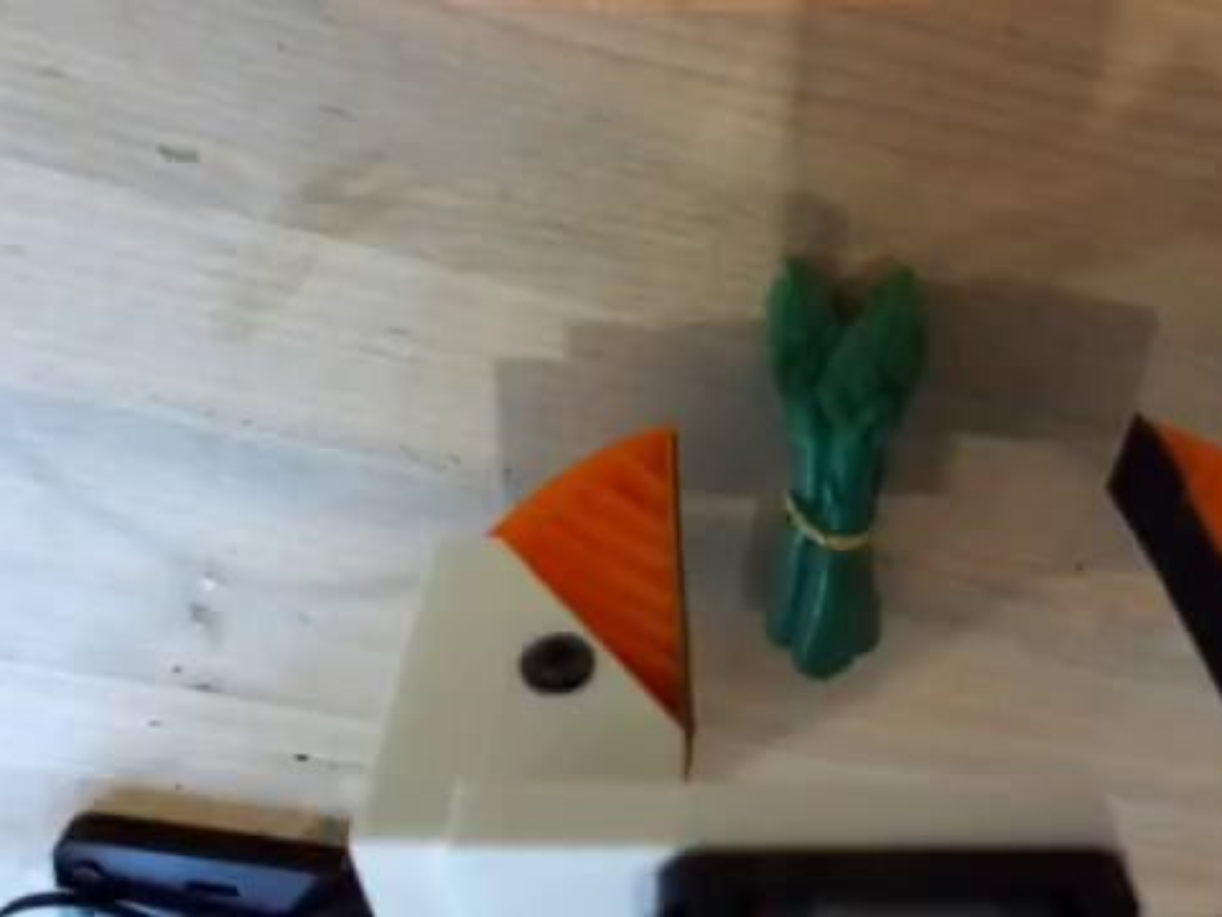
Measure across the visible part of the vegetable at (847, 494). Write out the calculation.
Physical span ≈ 9.4 cm
Edges: (847, 284), (847, 666)
Span in the image = 666 - 284 = 382 px
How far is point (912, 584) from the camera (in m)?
0.237
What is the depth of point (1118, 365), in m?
0.210
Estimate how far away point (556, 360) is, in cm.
20.7
